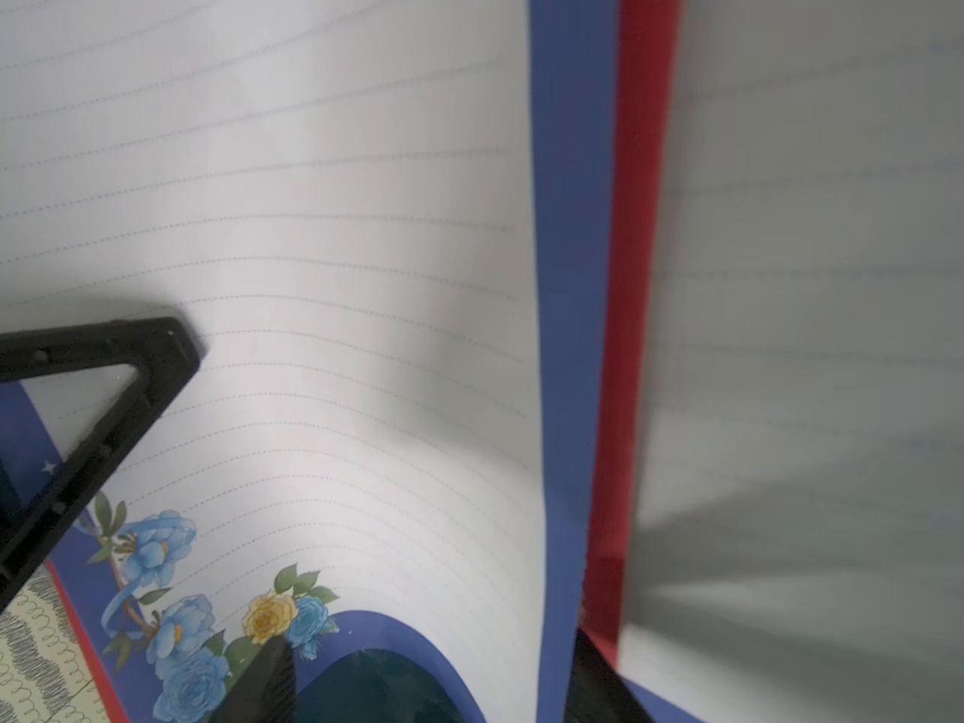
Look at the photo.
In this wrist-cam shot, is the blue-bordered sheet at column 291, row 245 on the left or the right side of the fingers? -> left
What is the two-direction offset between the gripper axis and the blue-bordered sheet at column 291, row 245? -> 2.8 cm left, then 6.3 cm up
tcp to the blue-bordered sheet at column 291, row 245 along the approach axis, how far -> around 4.5 cm
